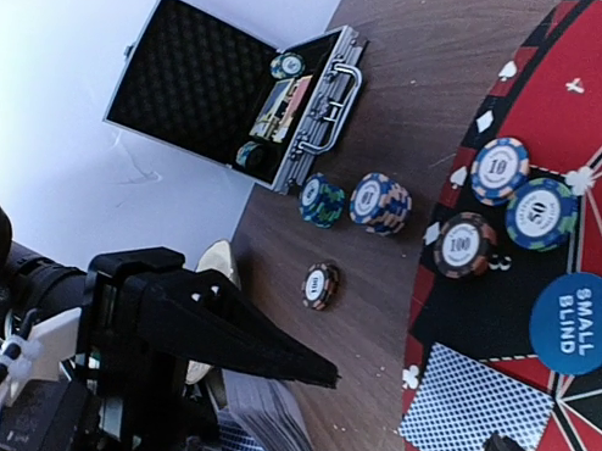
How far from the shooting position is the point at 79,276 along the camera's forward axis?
18.1cm

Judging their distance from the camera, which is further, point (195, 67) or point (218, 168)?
point (218, 168)

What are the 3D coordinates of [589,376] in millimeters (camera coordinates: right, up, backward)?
(127, -67, -144)

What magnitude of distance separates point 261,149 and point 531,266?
0.410 m

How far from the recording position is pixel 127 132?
1.894 feet

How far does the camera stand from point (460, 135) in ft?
0.889

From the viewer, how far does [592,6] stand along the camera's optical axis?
0.191 meters

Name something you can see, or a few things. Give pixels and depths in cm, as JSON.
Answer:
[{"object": "open metal case", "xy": [237, 101], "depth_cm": 61.1}]

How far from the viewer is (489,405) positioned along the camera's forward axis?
0.183 meters

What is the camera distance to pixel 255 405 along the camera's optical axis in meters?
0.122

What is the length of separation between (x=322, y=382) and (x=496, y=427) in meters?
0.100

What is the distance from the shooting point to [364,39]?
0.442 meters

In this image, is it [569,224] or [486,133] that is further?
[486,133]

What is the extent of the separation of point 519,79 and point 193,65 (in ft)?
1.532

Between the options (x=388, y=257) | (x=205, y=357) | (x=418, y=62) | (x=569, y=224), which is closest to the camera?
(x=205, y=357)

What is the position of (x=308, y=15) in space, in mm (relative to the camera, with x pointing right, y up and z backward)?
(7, 344, -621)

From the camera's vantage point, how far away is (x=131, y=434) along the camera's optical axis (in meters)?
0.151

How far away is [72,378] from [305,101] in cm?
36.9
